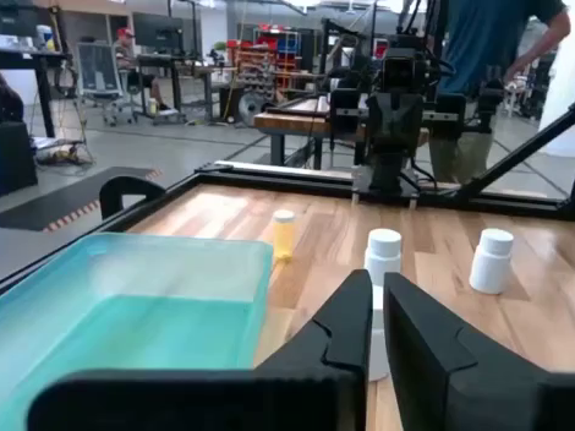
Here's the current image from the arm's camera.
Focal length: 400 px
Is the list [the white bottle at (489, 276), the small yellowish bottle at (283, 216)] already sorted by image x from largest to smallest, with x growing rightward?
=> yes
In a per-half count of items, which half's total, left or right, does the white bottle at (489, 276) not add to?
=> left
